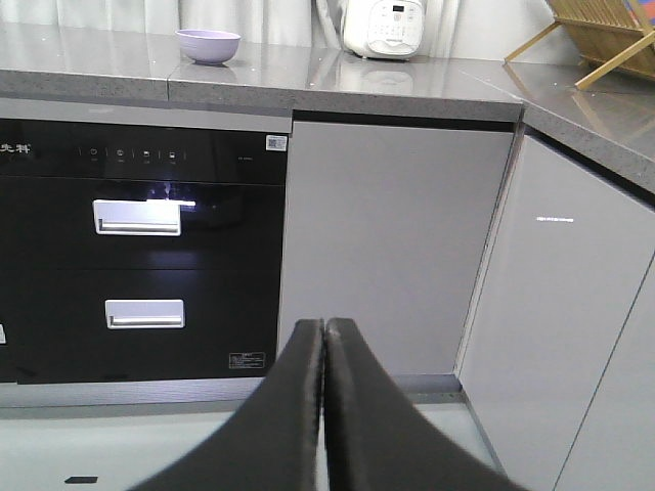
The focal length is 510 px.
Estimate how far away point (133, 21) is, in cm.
144.7
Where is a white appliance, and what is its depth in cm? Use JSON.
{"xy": [379, 28], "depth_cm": 132.4}
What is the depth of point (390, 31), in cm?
131.4
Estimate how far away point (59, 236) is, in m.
1.037
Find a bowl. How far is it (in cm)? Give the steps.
Position in the image: (206, 46)
Endpoints: (180, 47), (236, 47)
Size in pixels = 236 - 180 = 56 px
Actual size ≈ 11.3 cm
Distance from the camera = focal length × actual size / size in pixels = 510 × 11.3 / 56 = 102.9 cm
